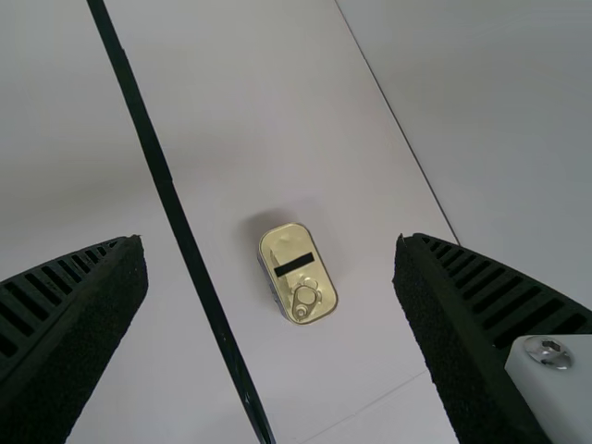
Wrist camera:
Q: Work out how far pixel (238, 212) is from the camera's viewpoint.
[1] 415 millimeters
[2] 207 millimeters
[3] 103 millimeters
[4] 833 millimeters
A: [1] 415 millimeters
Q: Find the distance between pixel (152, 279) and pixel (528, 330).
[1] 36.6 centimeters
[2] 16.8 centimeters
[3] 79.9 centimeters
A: [1] 36.6 centimeters
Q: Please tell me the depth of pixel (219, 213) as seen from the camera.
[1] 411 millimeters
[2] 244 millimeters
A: [1] 411 millimeters
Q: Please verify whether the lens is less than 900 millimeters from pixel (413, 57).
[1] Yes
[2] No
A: [1] Yes
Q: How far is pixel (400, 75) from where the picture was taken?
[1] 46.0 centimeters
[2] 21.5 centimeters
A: [1] 46.0 centimeters
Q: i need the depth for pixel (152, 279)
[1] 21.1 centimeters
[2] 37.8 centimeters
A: [2] 37.8 centimeters
